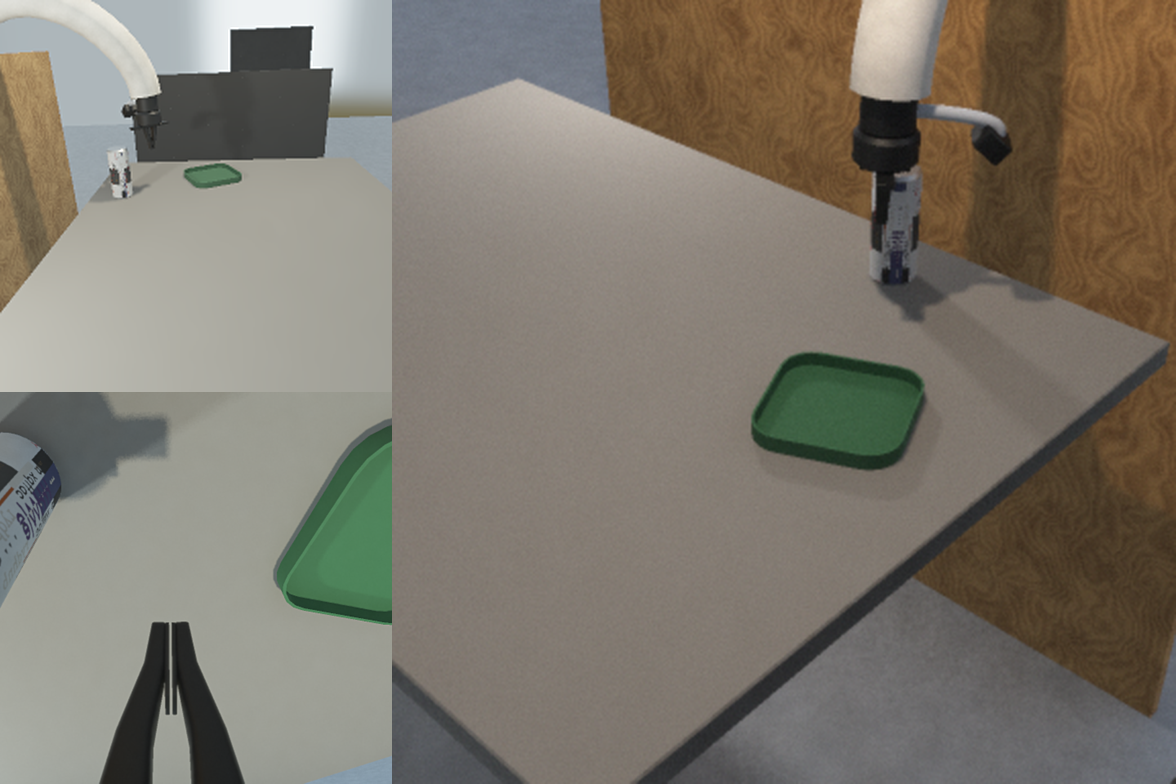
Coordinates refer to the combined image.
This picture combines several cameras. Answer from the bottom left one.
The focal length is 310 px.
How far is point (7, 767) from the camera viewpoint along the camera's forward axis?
509 mm

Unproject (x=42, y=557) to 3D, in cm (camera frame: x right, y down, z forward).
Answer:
(-12.0, -2.4, 23.1)

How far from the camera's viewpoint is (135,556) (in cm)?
23.9

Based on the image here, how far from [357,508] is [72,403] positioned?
7.75 inches

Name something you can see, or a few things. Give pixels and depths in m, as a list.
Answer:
- tray [370,534]: 0.242 m

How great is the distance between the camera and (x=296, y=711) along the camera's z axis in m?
0.437

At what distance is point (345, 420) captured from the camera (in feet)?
0.618

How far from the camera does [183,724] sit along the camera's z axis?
44.1 centimetres

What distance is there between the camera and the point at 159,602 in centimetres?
27.5

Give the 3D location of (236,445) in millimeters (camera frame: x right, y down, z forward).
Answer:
(24, -88, 191)

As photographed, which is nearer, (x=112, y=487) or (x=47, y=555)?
(x=112, y=487)

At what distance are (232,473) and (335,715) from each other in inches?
15.71

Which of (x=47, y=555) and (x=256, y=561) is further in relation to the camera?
(x=256, y=561)

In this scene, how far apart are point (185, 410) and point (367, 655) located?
12.62 inches

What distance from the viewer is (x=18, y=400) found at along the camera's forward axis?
162 mm

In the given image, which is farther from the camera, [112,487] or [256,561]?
[256,561]

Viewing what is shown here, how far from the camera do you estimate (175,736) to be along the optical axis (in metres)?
0.469

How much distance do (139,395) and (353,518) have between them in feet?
0.548
